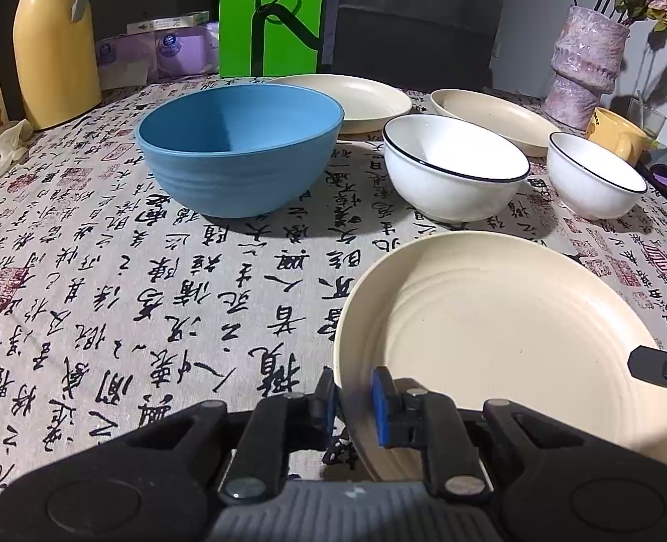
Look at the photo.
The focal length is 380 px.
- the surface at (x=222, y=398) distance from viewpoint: 6.6 inches.
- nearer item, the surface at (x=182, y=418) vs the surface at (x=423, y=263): The surface at (x=182, y=418).
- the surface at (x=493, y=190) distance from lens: 9.1 inches.
